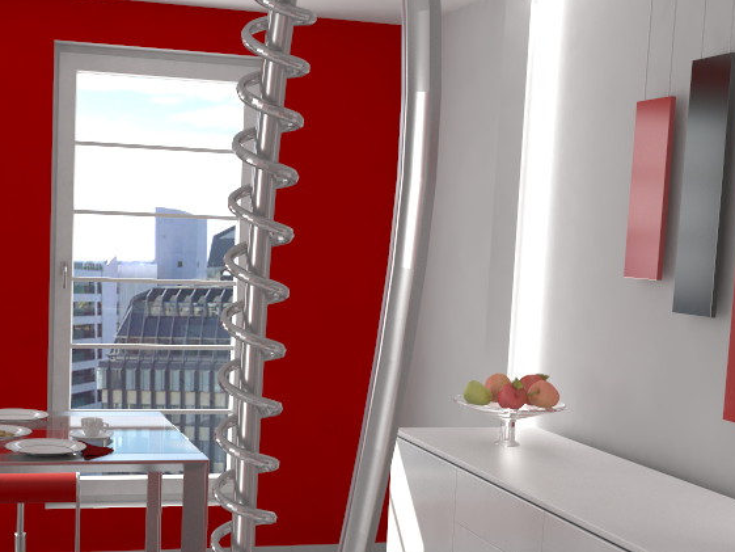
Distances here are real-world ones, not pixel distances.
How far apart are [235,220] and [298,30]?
922mm

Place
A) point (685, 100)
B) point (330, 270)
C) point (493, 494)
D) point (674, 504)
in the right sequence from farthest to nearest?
point (330, 270), point (685, 100), point (493, 494), point (674, 504)

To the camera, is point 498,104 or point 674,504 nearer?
point 674,504

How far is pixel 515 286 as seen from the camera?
5.01 m

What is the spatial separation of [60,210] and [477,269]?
1899 mm

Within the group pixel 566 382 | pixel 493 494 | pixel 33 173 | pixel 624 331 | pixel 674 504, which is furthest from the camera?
pixel 33 173

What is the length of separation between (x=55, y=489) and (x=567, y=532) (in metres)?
1.77

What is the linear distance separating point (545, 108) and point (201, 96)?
1.61 m

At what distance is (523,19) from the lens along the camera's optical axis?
189 inches

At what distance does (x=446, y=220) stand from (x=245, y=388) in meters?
4.68

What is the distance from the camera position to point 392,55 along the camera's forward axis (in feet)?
18.4

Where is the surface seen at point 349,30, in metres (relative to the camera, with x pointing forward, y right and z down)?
(5.54, -0.09, -1.14)

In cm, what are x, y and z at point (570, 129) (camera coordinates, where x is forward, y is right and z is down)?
(466, 78, -57)

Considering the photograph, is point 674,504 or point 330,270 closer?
point 674,504

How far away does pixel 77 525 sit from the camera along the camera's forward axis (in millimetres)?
3924

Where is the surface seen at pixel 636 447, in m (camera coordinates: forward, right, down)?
(4.13, 0.94, 0.60)

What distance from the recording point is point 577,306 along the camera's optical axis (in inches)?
179

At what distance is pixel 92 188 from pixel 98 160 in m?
0.13

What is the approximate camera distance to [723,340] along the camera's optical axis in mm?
3709

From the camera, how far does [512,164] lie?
15.8 ft

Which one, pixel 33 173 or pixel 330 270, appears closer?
pixel 33 173

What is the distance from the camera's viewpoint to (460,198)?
510 centimetres

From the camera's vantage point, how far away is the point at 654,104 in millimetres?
4026
